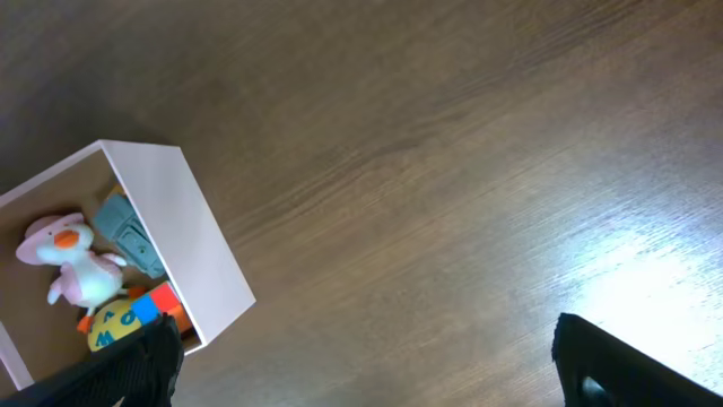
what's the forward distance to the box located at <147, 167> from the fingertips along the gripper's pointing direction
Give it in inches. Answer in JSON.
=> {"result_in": 9.2}
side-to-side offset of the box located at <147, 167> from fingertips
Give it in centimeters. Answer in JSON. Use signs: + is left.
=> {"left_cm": 18.9}
